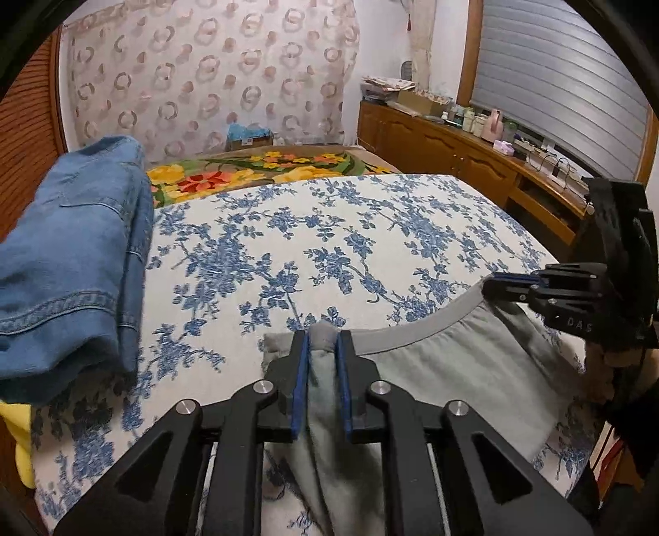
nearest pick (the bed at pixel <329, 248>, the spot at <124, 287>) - The spot at <124, 287>.
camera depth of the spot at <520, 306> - 8.0 inches.
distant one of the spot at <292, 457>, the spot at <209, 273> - The spot at <209, 273>.
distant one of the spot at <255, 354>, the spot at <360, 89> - The spot at <360, 89>.
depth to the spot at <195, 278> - 7.7 inches.
